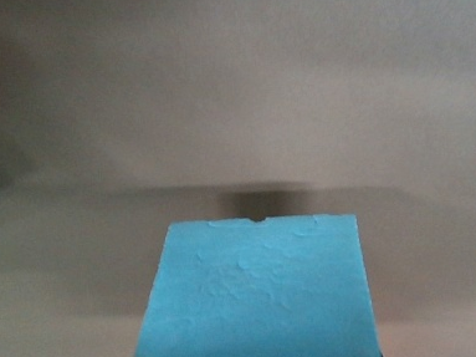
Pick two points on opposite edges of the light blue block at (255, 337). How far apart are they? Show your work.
True span: about 6.0 cm
Endpoints: (138, 342), (375, 333)
Apparent span = sqrt((375 - 138)^2 + (342 - 333)^2) = 237 px
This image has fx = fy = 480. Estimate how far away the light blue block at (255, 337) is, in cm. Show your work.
Depth = focal length * true span / apparent span = 480 * 6.0 / 237 = 12.2 cm
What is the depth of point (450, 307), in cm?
22.9
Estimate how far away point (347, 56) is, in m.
0.17
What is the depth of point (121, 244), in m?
0.21
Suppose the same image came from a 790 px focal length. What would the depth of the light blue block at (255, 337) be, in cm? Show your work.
Depth = focal length * true span / apparent span = 790 * 6.0 / 237 = 20.0 cm
